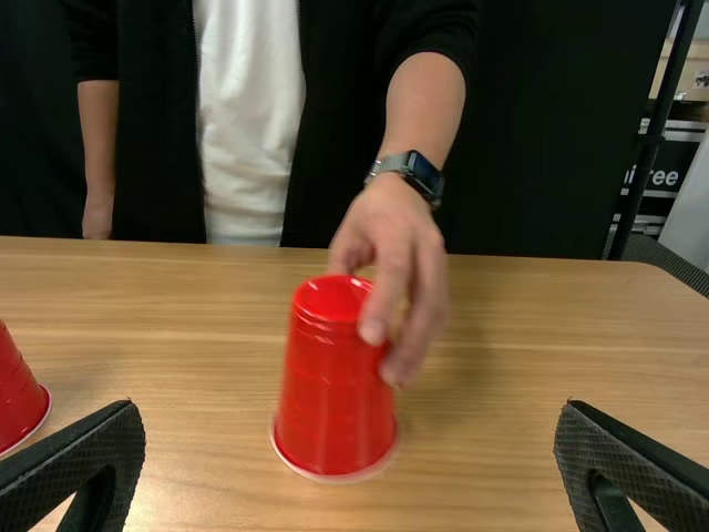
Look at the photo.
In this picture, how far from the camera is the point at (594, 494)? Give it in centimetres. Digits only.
8.1
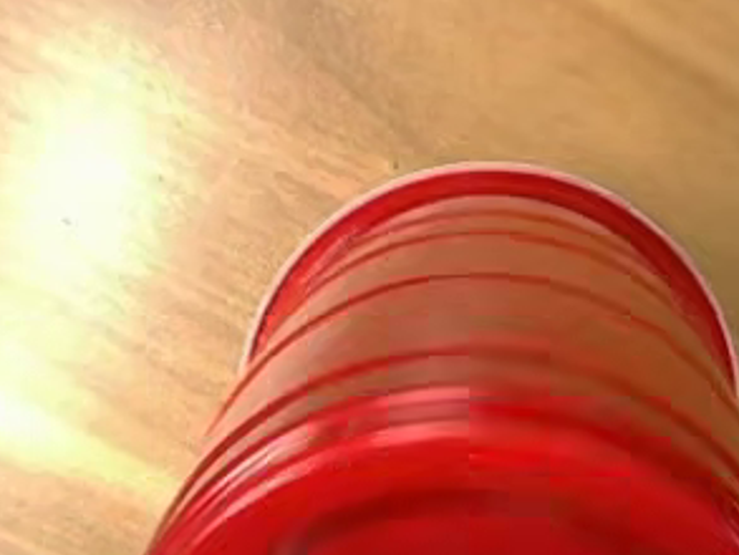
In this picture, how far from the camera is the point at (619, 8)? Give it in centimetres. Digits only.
17.8
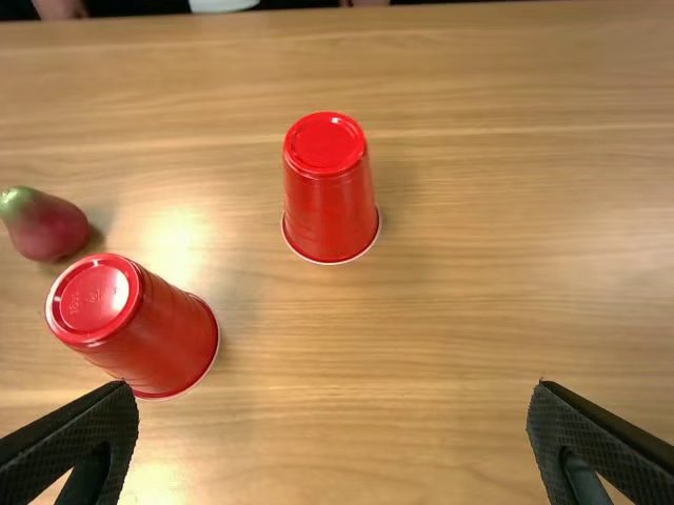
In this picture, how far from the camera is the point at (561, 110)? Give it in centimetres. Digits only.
45.9
